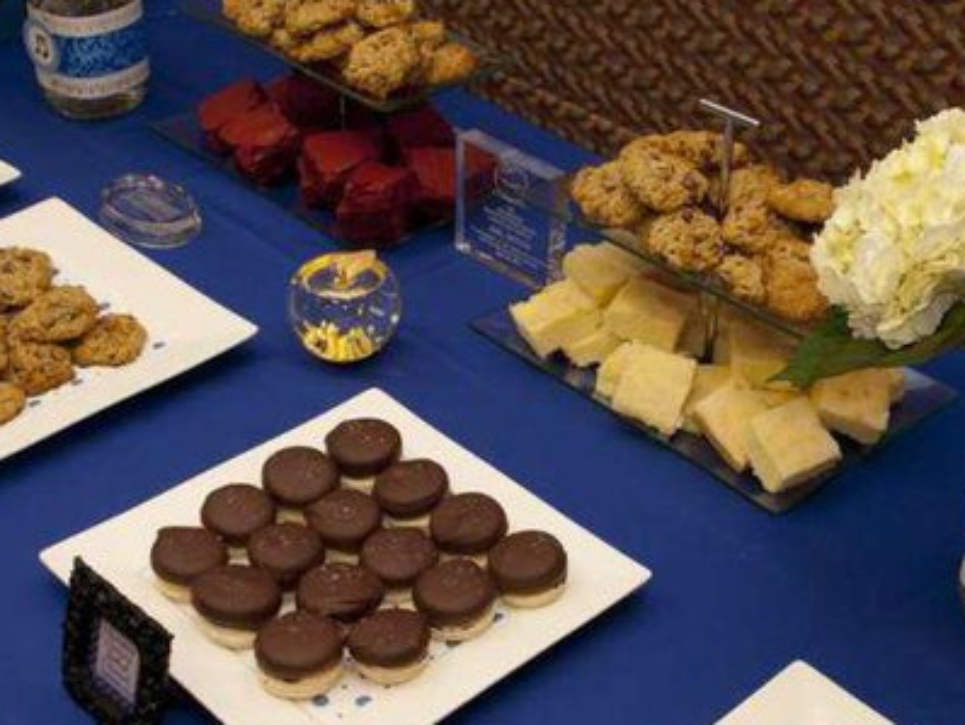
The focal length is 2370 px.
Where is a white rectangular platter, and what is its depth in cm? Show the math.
Pixel: (355, 704)
Edge pixels: (59, 578), (646, 578)
Apparent size = 646 - 59 = 587 px
Physical size: about 33.5 cm
Depth = focal length * physical size / apparent size = 2370 * 33.5 / 587 = 135.3 cm
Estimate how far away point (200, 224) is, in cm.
177.4
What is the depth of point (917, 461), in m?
1.567
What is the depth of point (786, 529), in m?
1.503
